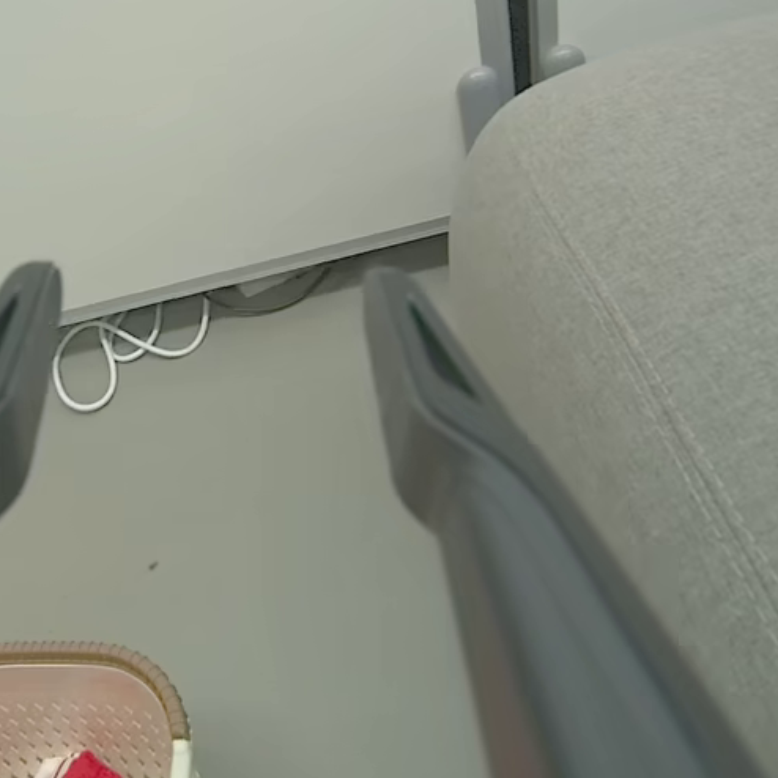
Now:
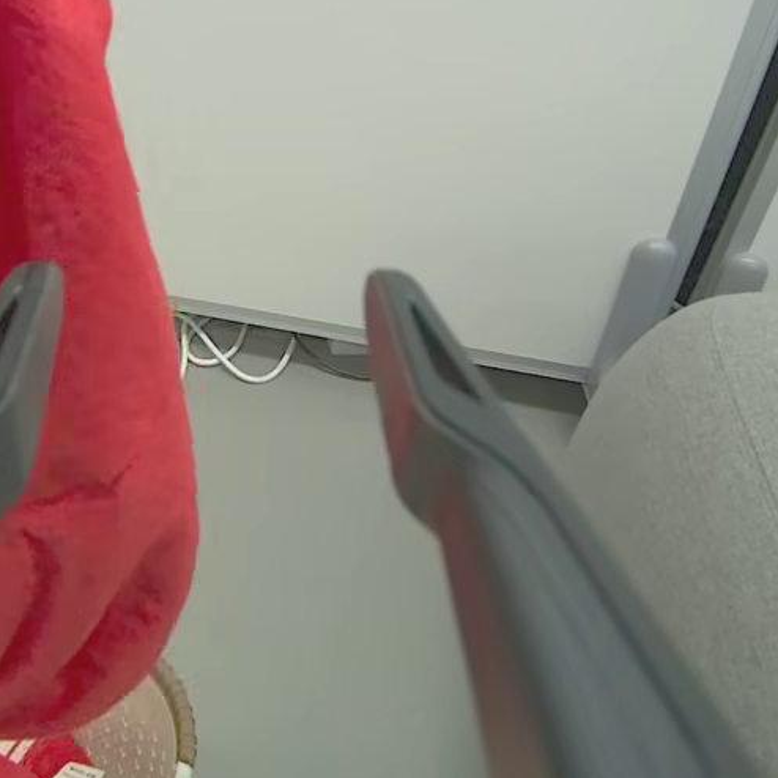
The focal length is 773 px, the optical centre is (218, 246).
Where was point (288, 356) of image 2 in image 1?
[206, 317]
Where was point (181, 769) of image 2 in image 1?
[178, 745]
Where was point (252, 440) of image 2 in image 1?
[195, 409]
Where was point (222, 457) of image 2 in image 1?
[172, 438]
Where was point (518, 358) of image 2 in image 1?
[393, 231]
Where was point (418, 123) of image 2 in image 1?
[211, 54]
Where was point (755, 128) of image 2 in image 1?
out of view
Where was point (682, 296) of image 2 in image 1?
hidden
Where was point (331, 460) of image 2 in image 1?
[273, 396]
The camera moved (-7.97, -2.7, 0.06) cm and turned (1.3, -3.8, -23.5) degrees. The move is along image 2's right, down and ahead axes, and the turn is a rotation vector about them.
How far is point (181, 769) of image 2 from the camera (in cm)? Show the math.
Same point in image 1: (178, 745)
Lens distortion: too large to triangulate
Depth: about 39.1 cm
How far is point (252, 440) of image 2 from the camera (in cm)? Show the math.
Same point in image 1: (195, 409)
Lens distortion: small
Without the rotation = (195, 409) rotated by (-1.3, 3.8, 23.5) degrees = (178, 414)
Parallax in x = 178 - 252 = -74 px
Pixels from centre = 178 - 218 = -40 px
Depth = (focal length * move right - pixels from centre * move ahead) / parallax = (773 * (-7.97) - (-40) * 0.06) / (-74) = (-6160.81 - (-2.4)) / (-74) = -6158.41 / (-74) = 83.2 cm
